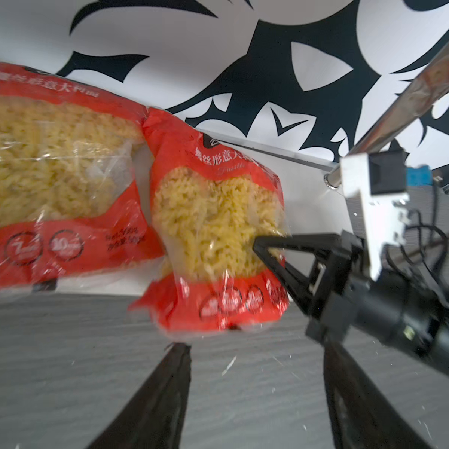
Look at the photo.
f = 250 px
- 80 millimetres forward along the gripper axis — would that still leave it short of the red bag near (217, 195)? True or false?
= True
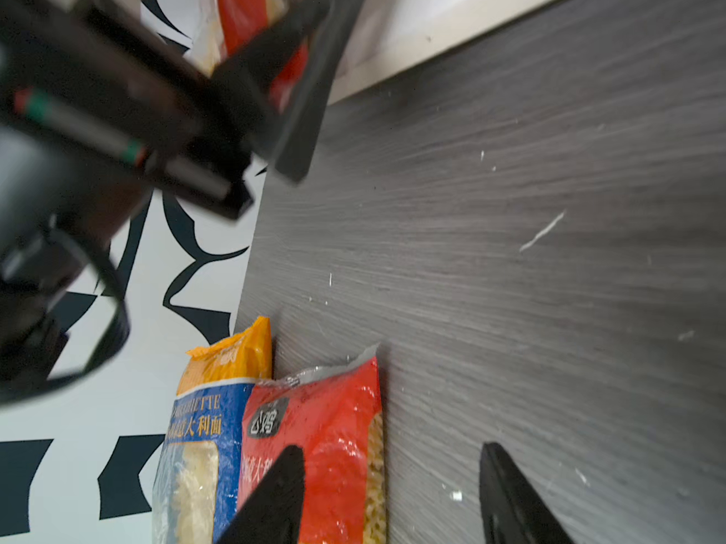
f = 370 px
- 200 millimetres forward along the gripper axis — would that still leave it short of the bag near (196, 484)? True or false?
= False
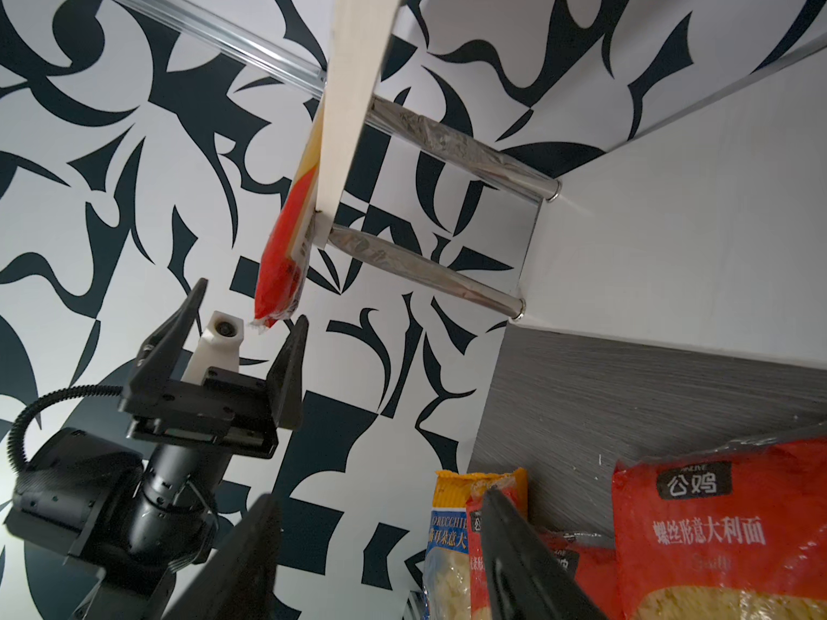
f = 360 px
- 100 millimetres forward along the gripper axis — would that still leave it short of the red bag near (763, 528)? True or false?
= False
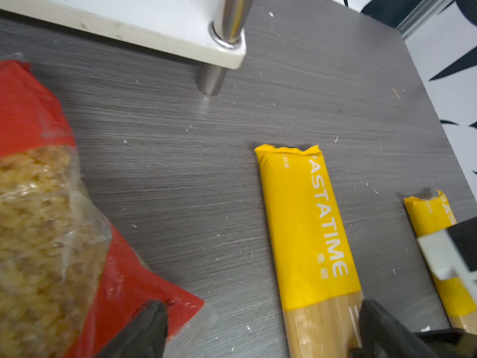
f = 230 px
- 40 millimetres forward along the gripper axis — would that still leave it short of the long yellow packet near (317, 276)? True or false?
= True
